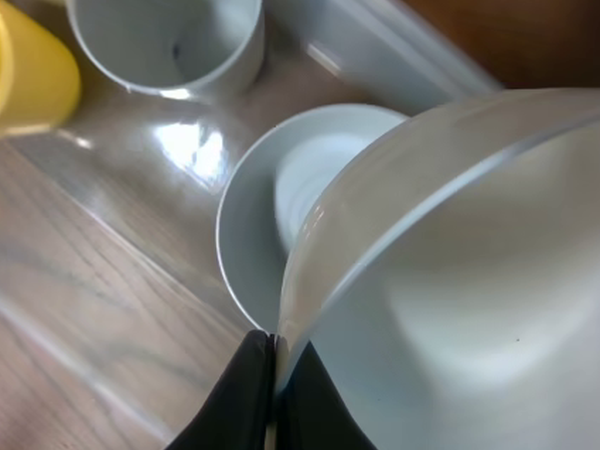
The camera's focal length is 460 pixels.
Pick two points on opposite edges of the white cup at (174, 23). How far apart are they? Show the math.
True span ≈ 8.5 cm
Opposite edges: (72, 23), (262, 23)
Span in pixels = 262 - 72 = 190 px
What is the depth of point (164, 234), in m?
0.278
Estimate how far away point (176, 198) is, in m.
0.275
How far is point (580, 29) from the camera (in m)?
0.245
